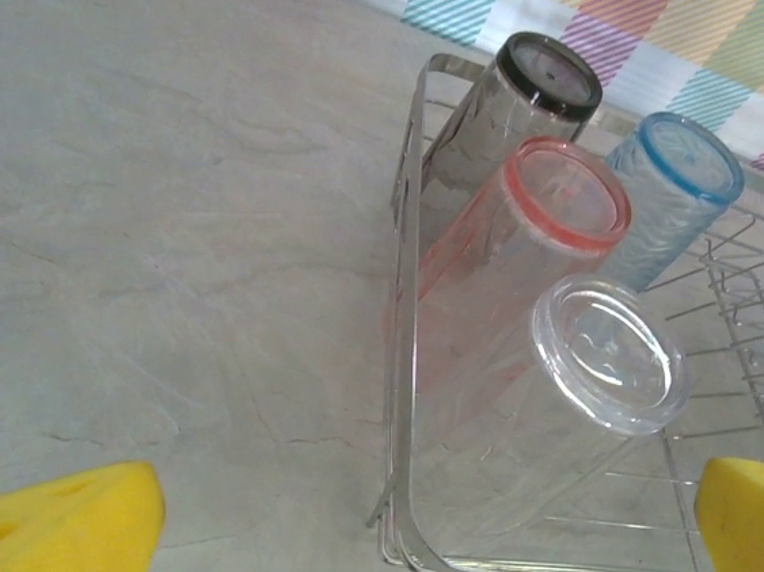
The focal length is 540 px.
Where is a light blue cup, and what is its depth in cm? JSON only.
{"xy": [680, 175], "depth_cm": 26.9}
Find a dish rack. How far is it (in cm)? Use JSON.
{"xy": [761, 301], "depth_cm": 53.2}
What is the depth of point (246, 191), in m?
0.368
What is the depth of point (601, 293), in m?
0.198
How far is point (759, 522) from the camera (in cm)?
7.8
